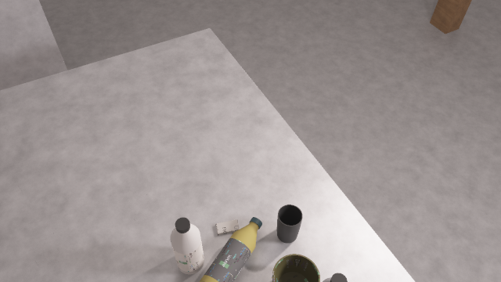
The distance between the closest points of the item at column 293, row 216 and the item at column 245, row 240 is 3.6 cm.
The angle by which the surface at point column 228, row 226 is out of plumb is 89 degrees.
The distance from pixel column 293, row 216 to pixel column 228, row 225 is 16.2 cm.
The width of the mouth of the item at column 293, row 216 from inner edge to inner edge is 5.4 cm.
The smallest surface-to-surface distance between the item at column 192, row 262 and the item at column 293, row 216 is 18.3 cm.
